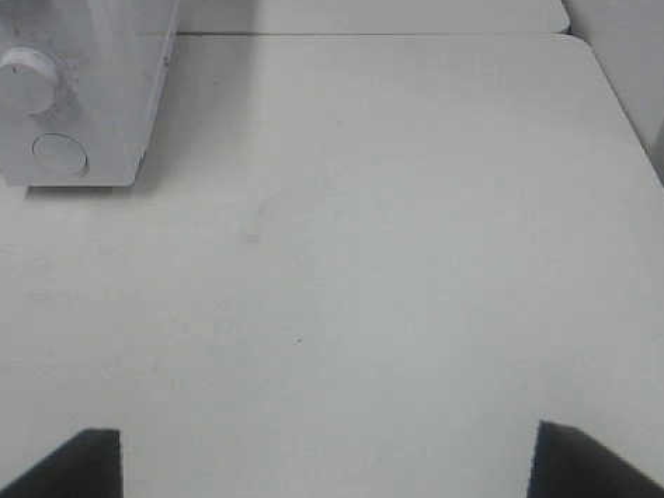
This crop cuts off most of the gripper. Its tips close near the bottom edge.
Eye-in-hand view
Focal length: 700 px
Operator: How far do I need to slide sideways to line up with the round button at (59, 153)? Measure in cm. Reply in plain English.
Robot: The horizontal offset in the image from the tool tip to the round button at (59, 153) is 17.6 centimetres to the left.
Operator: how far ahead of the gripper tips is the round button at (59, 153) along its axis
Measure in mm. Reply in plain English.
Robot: The axial distance from the jaws to the round button at (59, 153) is 394 millimetres.
